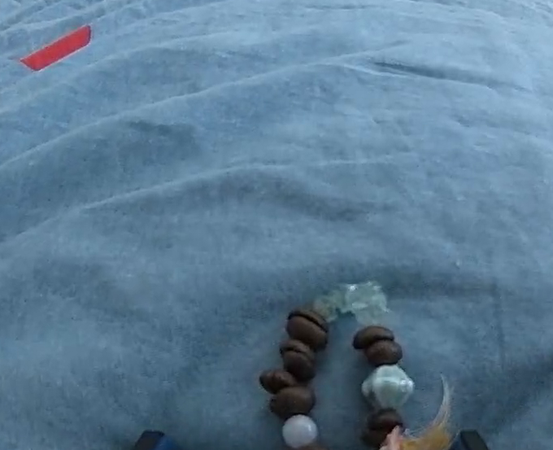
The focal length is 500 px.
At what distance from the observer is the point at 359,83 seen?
0.209 meters

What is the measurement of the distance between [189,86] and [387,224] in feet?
0.356

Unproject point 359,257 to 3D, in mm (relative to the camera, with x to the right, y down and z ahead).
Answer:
(23, 9, 138)

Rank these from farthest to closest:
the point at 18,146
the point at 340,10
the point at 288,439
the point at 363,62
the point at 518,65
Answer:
the point at 340,10, the point at 518,65, the point at 363,62, the point at 18,146, the point at 288,439

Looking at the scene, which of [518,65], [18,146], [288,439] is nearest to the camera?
[288,439]

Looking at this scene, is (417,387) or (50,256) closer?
(417,387)

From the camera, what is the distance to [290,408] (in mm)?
104

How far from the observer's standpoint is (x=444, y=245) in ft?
0.466

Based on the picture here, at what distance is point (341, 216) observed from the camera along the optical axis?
15.0 centimetres

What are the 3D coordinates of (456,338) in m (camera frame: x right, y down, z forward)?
(0.046, 0.028, 0.120)

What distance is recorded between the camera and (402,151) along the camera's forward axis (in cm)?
17.3

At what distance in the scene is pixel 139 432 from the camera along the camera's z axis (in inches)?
4.08

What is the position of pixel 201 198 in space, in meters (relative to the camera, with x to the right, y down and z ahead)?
(-0.024, -0.009, 0.156)

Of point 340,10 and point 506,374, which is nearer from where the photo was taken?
point 506,374

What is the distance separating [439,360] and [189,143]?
0.112m

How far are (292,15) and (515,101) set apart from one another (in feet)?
0.444

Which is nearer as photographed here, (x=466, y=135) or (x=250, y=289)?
(x=250, y=289)

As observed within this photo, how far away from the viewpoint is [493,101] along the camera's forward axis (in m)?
0.209

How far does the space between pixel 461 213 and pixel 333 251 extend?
4.6 centimetres

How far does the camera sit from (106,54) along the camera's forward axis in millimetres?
237

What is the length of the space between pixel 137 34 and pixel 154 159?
125 millimetres

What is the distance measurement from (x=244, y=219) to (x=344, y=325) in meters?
0.047

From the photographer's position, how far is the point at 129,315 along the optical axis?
0.413 feet
